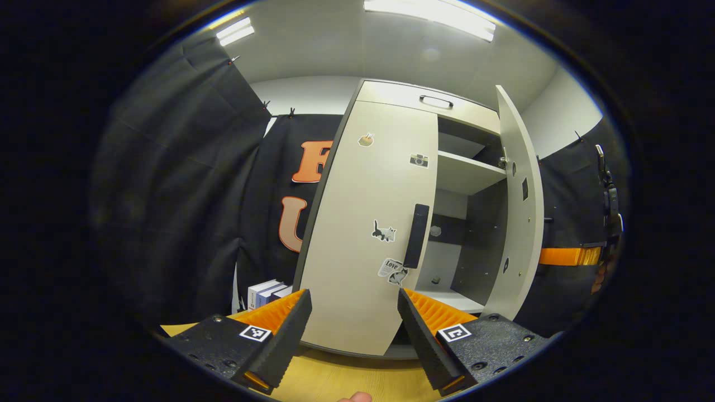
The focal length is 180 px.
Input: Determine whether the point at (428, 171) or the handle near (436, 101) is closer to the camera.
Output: The point at (428, 171).
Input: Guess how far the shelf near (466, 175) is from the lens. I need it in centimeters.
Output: 49.2 centimeters.
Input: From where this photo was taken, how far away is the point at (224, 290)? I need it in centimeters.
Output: 74.2 centimeters.
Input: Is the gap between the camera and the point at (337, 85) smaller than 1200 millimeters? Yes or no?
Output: No.
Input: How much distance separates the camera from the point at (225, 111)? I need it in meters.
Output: 0.614 meters.
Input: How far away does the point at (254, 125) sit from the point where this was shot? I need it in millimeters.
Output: 911 millimeters.
